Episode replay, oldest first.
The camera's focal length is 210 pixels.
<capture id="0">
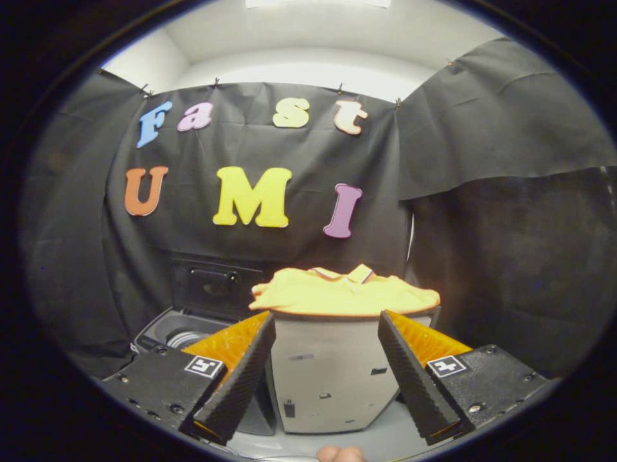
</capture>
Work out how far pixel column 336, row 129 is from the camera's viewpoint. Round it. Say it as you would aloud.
One hundred two centimetres
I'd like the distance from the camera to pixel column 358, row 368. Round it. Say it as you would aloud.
Thirty-seven centimetres
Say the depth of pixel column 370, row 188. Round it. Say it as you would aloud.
One hundred one centimetres
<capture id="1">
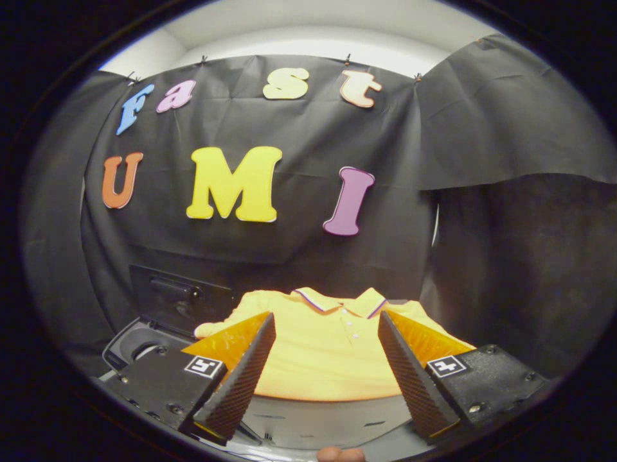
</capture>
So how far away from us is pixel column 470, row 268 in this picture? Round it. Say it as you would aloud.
Fifty centimetres
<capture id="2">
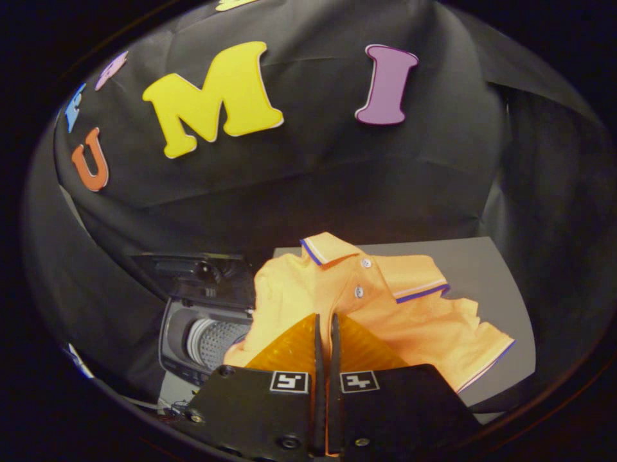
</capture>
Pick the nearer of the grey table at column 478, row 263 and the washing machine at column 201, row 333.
The grey table
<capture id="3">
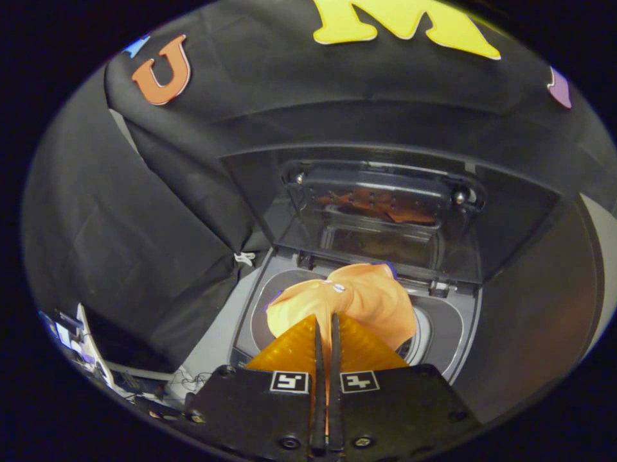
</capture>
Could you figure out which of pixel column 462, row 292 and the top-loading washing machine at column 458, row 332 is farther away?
Pixel column 462, row 292
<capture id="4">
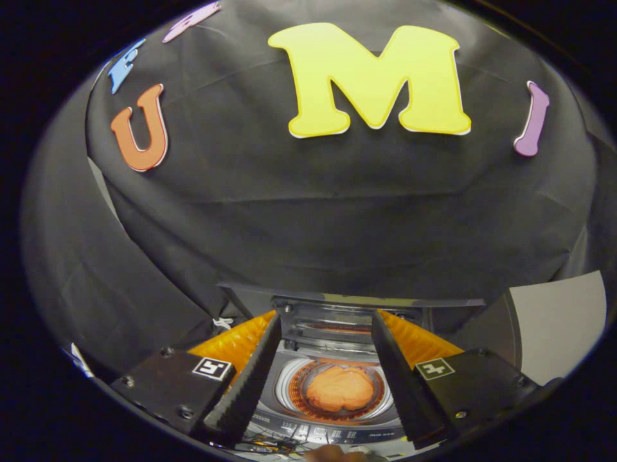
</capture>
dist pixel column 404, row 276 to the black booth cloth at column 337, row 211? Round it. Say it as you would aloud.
Thirty-eight centimetres
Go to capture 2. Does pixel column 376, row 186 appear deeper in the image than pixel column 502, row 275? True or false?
True
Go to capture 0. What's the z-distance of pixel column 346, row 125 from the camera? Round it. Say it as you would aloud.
One hundred three centimetres
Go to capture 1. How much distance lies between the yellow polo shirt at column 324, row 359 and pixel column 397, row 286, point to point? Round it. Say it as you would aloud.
Sixty-four centimetres
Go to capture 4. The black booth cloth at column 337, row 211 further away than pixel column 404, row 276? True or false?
False
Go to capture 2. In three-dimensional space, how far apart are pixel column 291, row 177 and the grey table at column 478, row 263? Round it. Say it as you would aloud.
Fifty-one centimetres
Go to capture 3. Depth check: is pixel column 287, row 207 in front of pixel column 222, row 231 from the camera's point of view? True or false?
True
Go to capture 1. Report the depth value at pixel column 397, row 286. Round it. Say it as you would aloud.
Seventy-five centimetres
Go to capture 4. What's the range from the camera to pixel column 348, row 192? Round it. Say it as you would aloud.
Forty-six centimetres
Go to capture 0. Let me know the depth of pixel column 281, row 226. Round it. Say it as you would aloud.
Ninety-seven centimetres
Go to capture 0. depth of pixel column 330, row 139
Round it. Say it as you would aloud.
One hundred centimetres
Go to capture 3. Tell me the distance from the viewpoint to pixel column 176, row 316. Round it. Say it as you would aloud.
One hundred two centimetres
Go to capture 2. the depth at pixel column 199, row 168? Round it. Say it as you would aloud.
Fifty-three centimetres
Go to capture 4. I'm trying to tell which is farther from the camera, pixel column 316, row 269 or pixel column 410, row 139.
Pixel column 316, row 269
